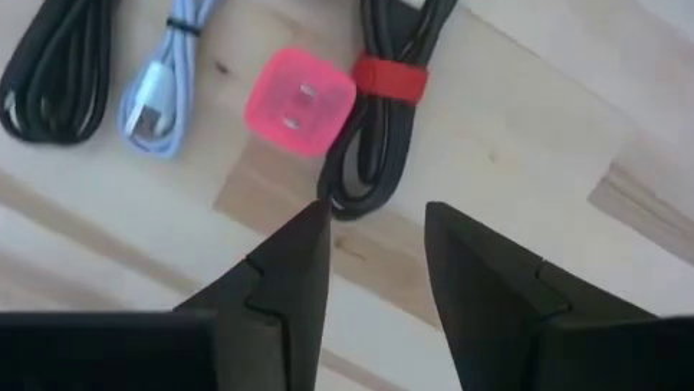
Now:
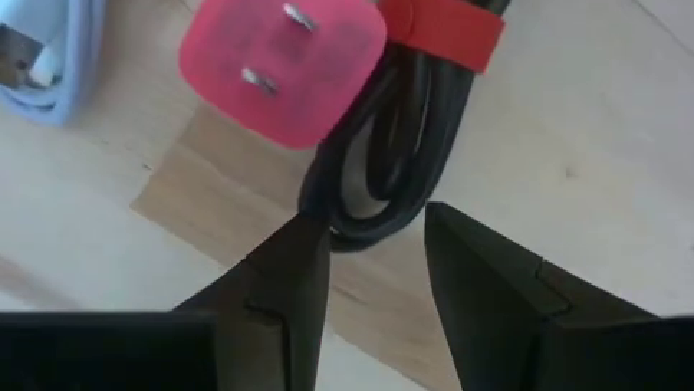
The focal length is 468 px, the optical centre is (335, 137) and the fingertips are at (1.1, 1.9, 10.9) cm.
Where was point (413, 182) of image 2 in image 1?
[385, 172]
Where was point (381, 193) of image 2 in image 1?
[366, 180]
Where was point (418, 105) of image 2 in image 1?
[381, 127]
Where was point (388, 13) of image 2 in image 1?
[357, 77]
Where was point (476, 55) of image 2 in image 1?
[413, 94]
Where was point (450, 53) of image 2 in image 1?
[397, 95]
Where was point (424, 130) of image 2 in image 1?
[387, 141]
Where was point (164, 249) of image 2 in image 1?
[232, 232]
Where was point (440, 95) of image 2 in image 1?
[394, 120]
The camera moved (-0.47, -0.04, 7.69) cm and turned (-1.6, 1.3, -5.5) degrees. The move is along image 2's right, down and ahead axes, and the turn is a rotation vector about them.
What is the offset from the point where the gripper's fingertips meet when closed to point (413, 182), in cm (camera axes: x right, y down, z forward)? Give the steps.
In image 1: (385, 172)
Lens distortion: small
Corrected for the turn = (385, 172) rotated by (1.6, -1.3, 5.5) degrees = (371, 163)
Disparity in x = 371 - 413 = -42 px
Pixels from centre = 371 - 335 = 36 px
Depth = (focal length * move right - pixels from centre * move ahead) / disparity = (468 * (-0.47) - 36 * 7.69) / (-42) = (-219.96 - 276.84) / (-42) = -496.8 / (-42) = 11.8 cm
Right of the camera = (x - centre x) * depth / focal length = (413 - 335) * 11.8 / 468 = 2.0 cm
Down from the camera = (y - centre y) * depth / focal length = (182 - 137) * 11.8 / 468 = 1.1 cm
From the fingertips = (right, down, depth) - fingertips = (2.0, 1.1, 11.8) - (1.1, 1.9, 10.9) = (0.9, -0.8, 0.9) cm
Is that point where the fingertips would close? maybe
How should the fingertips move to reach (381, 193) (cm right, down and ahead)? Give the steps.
In image 1: (366, 180)
Lens distortion: small
Corrected for the turn = (366, 180) rotated by (1.6, -1.3, 5.5) degrees = (352, 169)
Disparity in x = 352 - 381 = -29 px
Pixels from centre = 352 - 335 = 17 px
Depth = (focal length * move right - pixels from centre * move ahead) / disparity = (468 * (-0.47) - 17 * 7.69) / (-29) = (-219.96 - 130.73) / (-29) = -350.69 / (-29) = 12.1 cm
Right of the camera = (x - centre x) * depth / focal length = (381 - 335) * 12.1 / 468 = 1.2 cm
Down from the camera = (y - centre y) * depth / focal length = (193 - 137) * 12.1 / 468 = 1.4 cm
From the fingertips = (right, down, depth) - fingertips = (1.2, 1.4, 12.1) - (1.1, 1.9, 10.9) = (0.1, -0.5, 1.2) cm
Is that point where the fingertips would close? maybe
